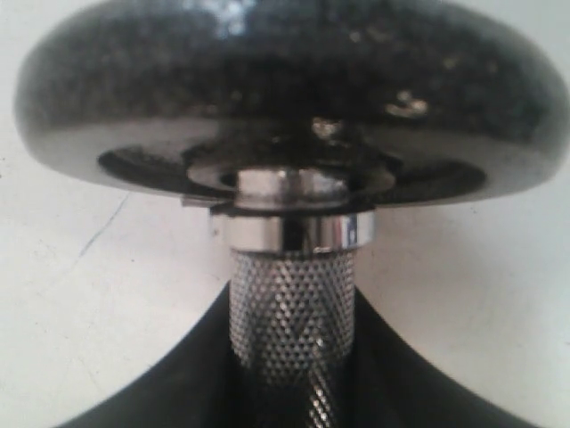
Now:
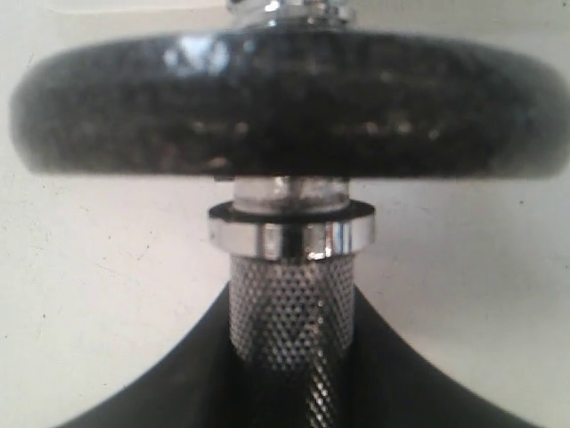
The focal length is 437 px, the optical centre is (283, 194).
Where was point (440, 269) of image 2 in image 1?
hidden
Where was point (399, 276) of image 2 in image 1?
hidden
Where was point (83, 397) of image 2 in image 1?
out of view
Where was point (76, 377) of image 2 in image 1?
out of view
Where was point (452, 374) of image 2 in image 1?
hidden
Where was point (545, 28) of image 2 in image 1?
out of view
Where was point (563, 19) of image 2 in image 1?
out of view
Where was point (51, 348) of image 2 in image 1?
out of view
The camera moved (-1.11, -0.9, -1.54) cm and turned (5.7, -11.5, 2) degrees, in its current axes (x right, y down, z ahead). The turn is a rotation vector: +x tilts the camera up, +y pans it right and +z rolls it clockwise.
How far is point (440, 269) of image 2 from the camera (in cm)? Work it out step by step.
Match in image 1: hidden, so can't triangulate
Depth by eye: about 14.8 cm
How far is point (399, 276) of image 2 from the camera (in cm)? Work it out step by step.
Match in image 1: hidden, so can't triangulate
Depth by eye: about 15.2 cm
